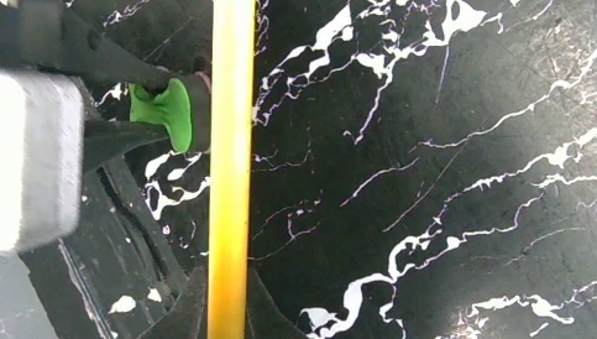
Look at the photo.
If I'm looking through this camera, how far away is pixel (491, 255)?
0.307 m

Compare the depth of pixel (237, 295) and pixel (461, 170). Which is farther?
Pixel (461, 170)

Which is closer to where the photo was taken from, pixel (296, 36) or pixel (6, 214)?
Pixel (6, 214)

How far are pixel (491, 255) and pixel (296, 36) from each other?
0.171 m

